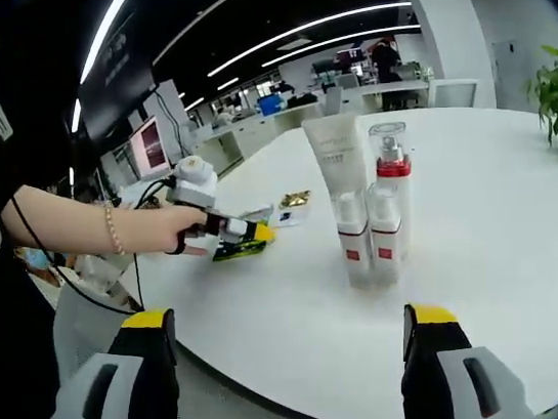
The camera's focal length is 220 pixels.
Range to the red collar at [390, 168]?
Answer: ~19.6 centimeters
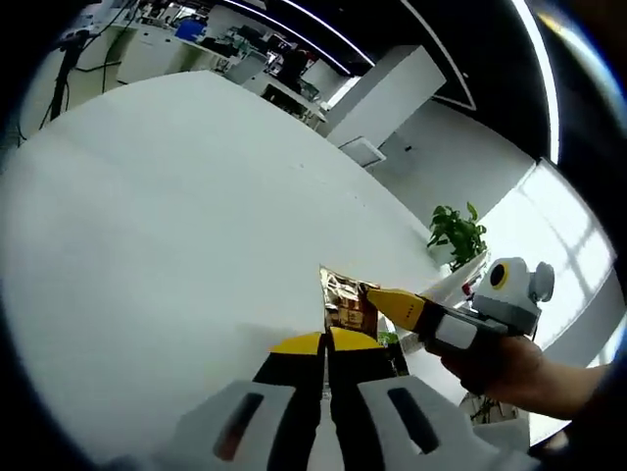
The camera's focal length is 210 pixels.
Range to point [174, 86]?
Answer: ~32.5 centimeters
